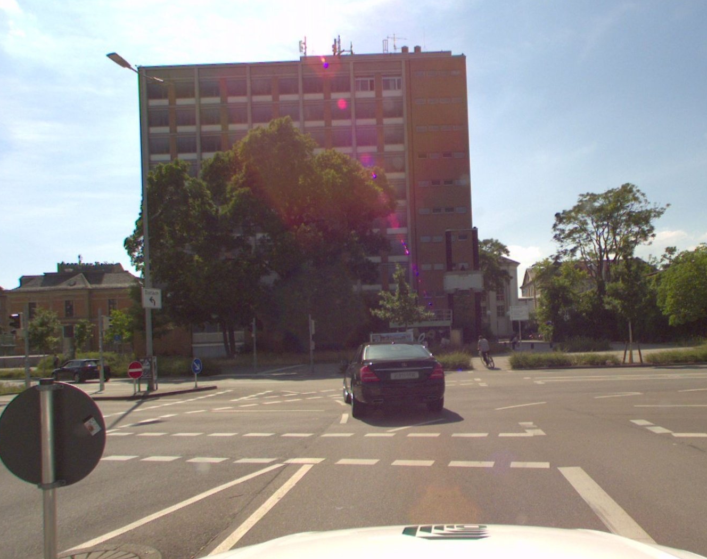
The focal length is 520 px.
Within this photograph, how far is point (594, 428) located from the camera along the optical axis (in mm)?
7216

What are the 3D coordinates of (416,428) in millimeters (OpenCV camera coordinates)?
(1059, 2452, 8371)

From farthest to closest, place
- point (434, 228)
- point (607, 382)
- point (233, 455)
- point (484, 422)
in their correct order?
1. point (434, 228)
2. point (607, 382)
3. point (484, 422)
4. point (233, 455)

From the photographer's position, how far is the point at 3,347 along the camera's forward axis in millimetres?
79638

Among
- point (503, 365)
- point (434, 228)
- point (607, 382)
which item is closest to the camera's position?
point (607, 382)

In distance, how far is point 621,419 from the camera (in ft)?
25.5

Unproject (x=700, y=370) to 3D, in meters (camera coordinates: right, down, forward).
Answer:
(14.40, 3.62, 19.17)

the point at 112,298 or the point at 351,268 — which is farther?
the point at 112,298

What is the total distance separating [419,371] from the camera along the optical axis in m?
9.26

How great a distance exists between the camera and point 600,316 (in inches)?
2112

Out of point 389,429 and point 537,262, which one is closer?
point 389,429

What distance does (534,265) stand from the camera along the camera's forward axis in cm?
6349

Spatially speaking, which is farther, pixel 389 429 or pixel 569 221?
pixel 569 221

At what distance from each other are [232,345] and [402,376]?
38798 mm

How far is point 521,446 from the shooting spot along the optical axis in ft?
20.8

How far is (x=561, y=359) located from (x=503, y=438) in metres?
20.6

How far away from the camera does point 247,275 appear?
40506mm

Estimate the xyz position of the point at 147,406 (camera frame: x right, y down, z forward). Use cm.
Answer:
(-591, 373, 1613)

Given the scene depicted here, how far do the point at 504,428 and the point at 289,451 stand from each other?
335 cm

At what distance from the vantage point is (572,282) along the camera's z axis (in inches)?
2465

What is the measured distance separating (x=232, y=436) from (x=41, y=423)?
601cm

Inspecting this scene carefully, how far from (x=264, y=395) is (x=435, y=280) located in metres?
51.2

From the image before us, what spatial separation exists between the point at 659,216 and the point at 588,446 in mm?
58798
